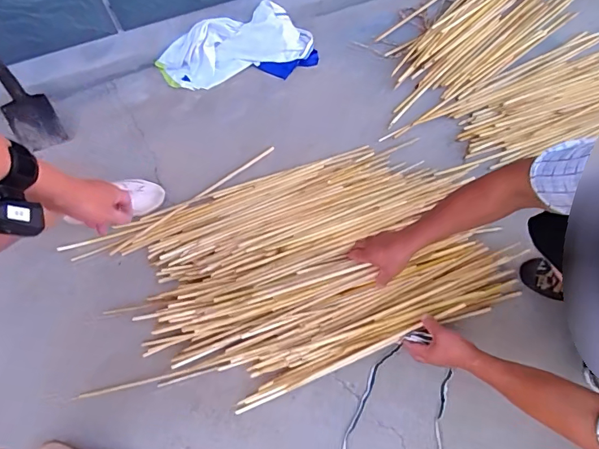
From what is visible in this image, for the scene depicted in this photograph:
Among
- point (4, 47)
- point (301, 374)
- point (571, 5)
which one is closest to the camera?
point (301, 374)

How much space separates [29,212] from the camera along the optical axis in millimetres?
431

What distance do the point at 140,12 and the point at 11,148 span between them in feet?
2.997

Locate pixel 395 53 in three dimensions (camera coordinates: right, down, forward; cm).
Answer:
(28.5, -50.8, 127.5)

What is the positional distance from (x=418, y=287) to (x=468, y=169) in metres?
0.368

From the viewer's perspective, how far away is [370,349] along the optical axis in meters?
0.948

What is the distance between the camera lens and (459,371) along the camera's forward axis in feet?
3.191

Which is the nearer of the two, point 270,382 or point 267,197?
point 270,382

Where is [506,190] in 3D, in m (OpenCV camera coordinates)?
(0.362, -0.060, 0.766)

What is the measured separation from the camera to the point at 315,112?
1240mm

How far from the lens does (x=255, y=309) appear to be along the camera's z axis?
37.95 inches

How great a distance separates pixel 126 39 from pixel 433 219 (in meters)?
0.974

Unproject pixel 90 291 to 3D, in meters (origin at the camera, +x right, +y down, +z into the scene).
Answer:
(-0.498, 0.160, 1.017)

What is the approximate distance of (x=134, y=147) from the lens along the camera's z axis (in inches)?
47.07

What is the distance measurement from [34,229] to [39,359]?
2.136 feet

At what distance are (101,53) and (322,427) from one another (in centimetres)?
113.1

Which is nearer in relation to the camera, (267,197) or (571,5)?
(267,197)

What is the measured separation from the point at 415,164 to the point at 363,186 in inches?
6.13

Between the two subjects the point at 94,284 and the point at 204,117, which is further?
the point at 204,117

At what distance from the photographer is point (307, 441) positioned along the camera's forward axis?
36.81 inches

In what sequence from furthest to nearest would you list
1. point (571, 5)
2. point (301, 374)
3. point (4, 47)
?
point (571, 5), point (4, 47), point (301, 374)

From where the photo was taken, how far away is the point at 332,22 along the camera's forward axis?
4.207 ft

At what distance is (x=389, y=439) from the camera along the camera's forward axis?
93.7 centimetres
